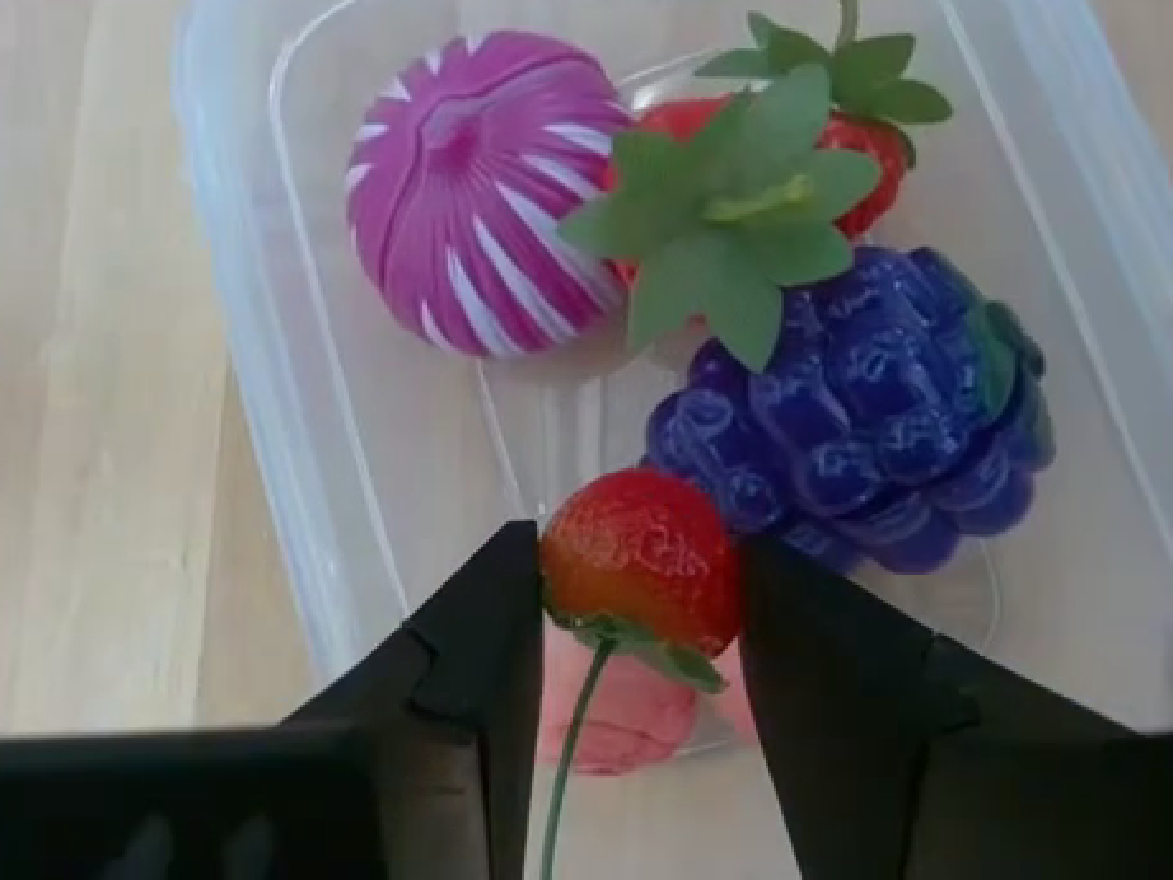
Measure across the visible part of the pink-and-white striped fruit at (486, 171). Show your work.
Real size ≈ 5.2 cm
Edge pixels: (478, 357), (493, 32)
Size in the image = √((493 - 478)² + (357 - 32)²) = 325 px
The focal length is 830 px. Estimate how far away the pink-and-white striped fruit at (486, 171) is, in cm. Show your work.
Distance from the camera = focal length × real size / size in the image = 830 × 5.2 / 325 = 13.3 cm
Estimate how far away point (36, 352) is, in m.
0.190
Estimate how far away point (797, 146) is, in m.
0.109
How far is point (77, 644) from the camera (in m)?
0.181
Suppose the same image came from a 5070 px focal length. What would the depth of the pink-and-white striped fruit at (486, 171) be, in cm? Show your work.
Distance from the camera = focal length × real size / size in the image = 5070 × 5.2 / 325 = 81.1 cm
